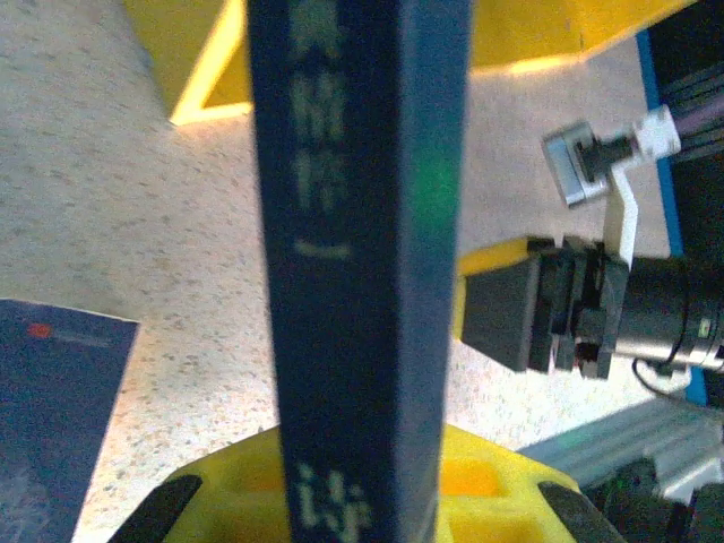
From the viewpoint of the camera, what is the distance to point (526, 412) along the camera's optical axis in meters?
0.389

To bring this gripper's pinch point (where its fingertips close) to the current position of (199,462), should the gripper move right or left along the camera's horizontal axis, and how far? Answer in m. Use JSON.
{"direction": "left", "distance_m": 0.026}

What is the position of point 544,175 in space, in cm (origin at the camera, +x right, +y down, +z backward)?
(19.0, -9.9, -45.5)

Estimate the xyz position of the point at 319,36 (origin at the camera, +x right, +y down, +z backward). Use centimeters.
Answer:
(-0.3, -1.9, -3.5)

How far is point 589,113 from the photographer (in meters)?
0.529

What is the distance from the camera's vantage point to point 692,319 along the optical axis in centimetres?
21.1

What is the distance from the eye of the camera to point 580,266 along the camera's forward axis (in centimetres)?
20.7

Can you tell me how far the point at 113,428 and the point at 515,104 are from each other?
1.430 ft

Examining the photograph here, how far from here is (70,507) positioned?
0.634ft

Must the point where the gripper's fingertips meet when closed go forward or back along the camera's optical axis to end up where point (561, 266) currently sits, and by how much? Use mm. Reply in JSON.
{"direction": "forward", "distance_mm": 117}

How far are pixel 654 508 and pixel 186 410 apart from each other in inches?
16.07

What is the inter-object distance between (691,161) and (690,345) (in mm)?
567

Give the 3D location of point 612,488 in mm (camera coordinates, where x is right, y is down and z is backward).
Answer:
(246, 213, -428)

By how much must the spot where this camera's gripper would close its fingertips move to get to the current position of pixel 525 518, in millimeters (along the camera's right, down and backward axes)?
(19, -3, 39)

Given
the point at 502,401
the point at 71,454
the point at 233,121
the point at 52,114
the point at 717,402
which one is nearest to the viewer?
the point at 71,454

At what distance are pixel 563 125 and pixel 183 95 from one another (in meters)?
0.421

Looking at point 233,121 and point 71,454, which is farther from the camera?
point 233,121

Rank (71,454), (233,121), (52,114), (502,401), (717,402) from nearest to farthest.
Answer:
(71,454) < (52,114) < (233,121) < (502,401) < (717,402)

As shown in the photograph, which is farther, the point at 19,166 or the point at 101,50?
the point at 101,50

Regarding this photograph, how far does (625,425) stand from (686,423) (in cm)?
15.9

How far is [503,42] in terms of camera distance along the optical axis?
0.429 m

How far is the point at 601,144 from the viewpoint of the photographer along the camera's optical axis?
0.698ft

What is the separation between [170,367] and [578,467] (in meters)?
0.390

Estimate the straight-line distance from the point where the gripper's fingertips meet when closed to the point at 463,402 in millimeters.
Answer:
276

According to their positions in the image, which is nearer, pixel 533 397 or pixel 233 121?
pixel 233 121

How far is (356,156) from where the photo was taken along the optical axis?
3.6cm

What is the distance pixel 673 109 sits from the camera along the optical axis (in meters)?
0.656
